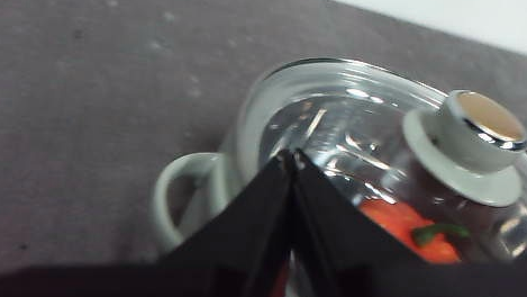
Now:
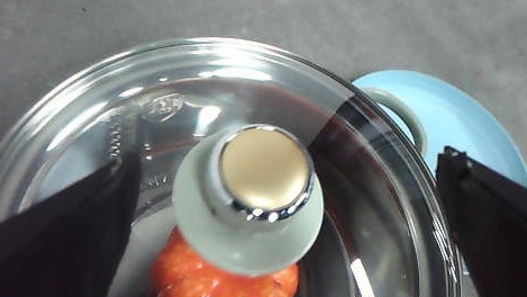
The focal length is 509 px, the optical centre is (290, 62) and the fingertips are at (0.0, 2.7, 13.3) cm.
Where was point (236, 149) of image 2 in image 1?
[468, 99]
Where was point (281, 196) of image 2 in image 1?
[504, 134]
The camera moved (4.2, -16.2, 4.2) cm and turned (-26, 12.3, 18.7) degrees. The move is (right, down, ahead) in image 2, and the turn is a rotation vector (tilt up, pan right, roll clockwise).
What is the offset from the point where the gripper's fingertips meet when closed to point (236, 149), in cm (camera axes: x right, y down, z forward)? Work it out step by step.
In image 1: (468, 99)
Lens distortion: small
Without the rotation = (468, 99) rotated by (26, -12.3, -18.7) degrees = (327, -180)
Parallax in y = -180 - 149 = -329 px
Pixels from centre = -180 - 62 = -242 px
Depth = (focal length * move down - pixels from centre * move ahead) / parallax = (509 * (-16.2) - (-242) * 4.2) / (-329) = (-8245.8 - (-1016.4)) / (-329) = -7229.4 / (-329) = 22.0 cm
Right of the camera = (x - centre x) * depth / focal length = (236 - 290) * 22.0 / 509 = -2.3 cm
Down from the camera = (y - centre y) * depth / focal length = (149 - 62) * 22.0 / 509 = 3.8 cm
From the fingertips = (right, down, depth) - fingertips = (-2.3, 3.8, 22.0) - (0.0, 2.7, 13.3) = (-2.3, 1.1, 8.7) cm
If I closed now, would that point be between the fingertips? no
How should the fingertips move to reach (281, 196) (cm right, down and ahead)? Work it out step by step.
In image 1: (504, 134)
Lens distortion: small
Without the rotation = (504, 134) rotated by (26, -12.3, -18.7) degrees = (368, -153)
Parallax in y = -153 - 196 = -349 px
Pixels from centre = -153 - 62 = -215 px
Depth = (focal length * move down - pixels from centre * move ahead) / parallax = (509 * (-16.2) - (-215) * 4.2) / (-349) = (-8245.8 - (-903)) / (-349) = -7342.8 / (-349) = 21.0 cm
Right of the camera = (x - centre x) * depth / focal length = (281 - 290) * 21.0 / 509 = -0.4 cm
Down from the camera = (y - centre y) * depth / focal length = (196 - 62) * 21.0 / 509 = 5.5 cm
From the fingertips = (right, down, depth) - fingertips = (-0.4, 5.5, 21.0) - (0.0, 2.7, 13.3) = (-0.4, 2.8, 7.7) cm
If I closed now, would that point be between the fingertips? no
